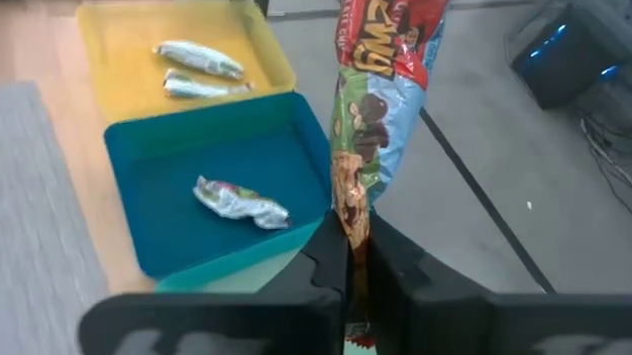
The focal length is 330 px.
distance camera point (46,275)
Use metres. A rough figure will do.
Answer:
0.33 metres
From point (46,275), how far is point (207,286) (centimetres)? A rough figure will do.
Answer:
16 centimetres
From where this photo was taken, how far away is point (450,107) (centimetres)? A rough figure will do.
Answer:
205 centimetres
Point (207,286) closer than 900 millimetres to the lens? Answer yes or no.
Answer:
yes
